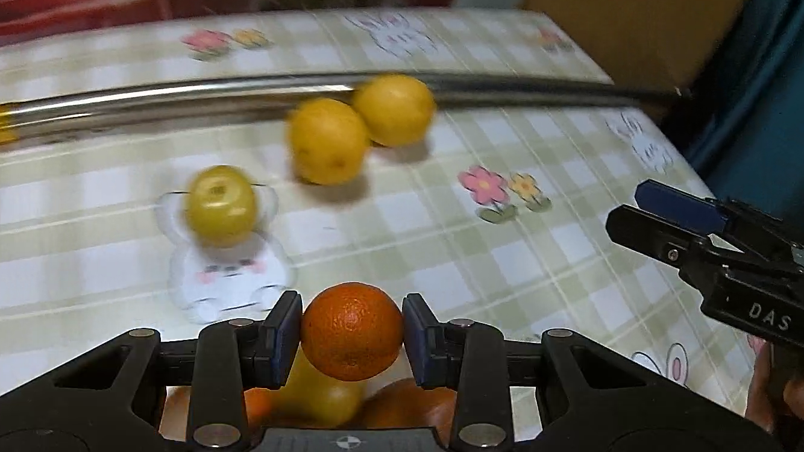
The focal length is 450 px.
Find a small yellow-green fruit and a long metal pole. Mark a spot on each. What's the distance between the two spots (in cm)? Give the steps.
Small yellow-green fruit: pixel (220, 205), depth ≈ 23.7 cm
Long metal pole: pixel (177, 103), depth ≈ 30.5 cm
Difference across the image ≈ 9.1 cm
Depth difference = 30.5 − 23.7 = 6.8 cm
Distance = √(difference across the image² + depth difference²) = √(9.1² + 6.8²) = 11.4 cm
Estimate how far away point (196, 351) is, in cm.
8.6
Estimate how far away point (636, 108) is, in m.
0.498
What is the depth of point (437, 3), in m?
0.768
